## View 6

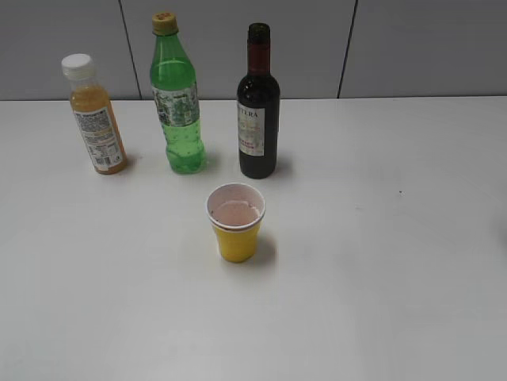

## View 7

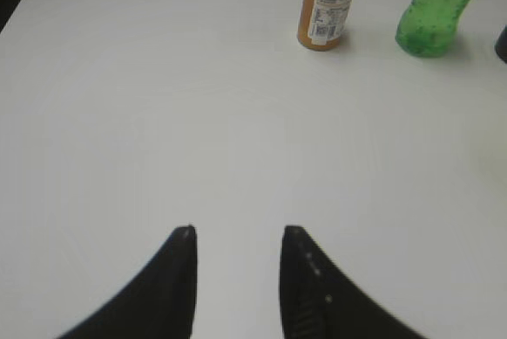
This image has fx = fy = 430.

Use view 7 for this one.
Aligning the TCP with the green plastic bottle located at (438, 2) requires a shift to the right.
